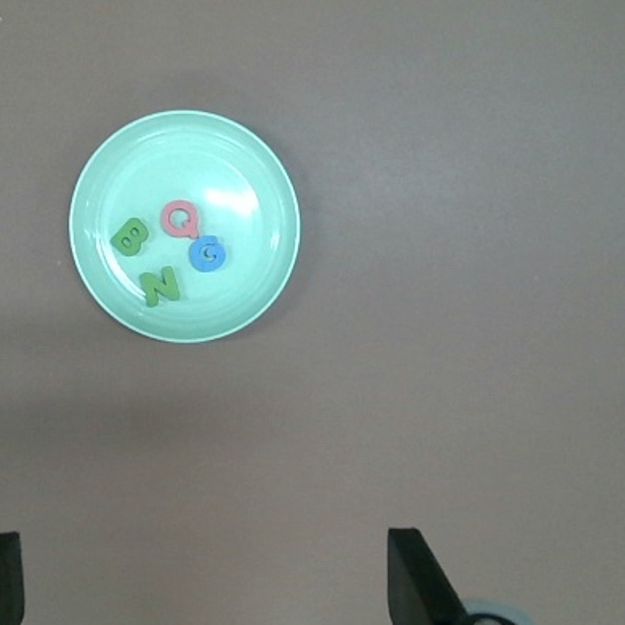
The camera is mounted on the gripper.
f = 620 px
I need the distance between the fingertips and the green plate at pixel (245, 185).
It measures 42.2 cm.
